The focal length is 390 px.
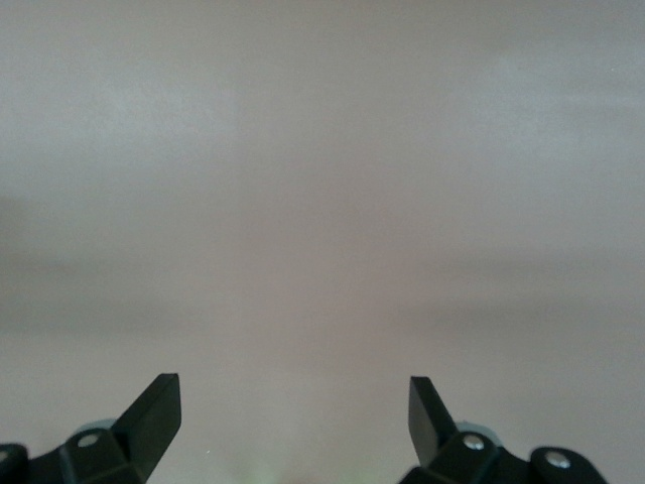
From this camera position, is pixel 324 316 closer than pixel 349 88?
No

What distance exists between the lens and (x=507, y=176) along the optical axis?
0.552 meters

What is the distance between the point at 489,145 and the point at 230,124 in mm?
364

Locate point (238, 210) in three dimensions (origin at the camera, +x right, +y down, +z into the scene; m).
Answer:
(-0.126, -0.049, 0.569)

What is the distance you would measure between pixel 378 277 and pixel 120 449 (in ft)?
1.620

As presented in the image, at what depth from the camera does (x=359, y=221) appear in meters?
0.568

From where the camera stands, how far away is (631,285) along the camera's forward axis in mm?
578

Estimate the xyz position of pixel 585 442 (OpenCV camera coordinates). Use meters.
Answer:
(0.423, 0.323, 0.628)

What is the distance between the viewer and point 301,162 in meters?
0.554

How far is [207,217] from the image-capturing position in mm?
572

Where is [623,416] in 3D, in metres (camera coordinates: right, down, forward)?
(0.477, 0.277, 0.618)

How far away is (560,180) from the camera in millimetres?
551

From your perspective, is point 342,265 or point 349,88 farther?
point 342,265

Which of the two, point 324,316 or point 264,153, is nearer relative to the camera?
point 264,153

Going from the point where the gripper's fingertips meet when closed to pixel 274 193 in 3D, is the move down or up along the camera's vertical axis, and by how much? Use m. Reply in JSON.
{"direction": "up", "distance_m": 0.132}

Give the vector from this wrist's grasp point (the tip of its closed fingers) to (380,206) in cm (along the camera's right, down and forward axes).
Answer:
(9.1, -11.4, 40.0)

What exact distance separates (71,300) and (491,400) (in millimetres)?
680

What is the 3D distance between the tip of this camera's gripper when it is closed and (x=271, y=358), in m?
0.470

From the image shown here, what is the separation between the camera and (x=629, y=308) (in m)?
0.584

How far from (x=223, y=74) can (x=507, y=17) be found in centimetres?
38.8

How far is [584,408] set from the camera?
0.617 m

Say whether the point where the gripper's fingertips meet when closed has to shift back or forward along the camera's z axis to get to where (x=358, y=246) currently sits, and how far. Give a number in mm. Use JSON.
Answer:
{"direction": "forward", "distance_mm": 411}

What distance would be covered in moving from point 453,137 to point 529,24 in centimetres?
17.3

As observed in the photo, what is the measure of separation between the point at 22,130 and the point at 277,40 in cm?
38.7

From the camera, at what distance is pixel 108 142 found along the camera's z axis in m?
0.554
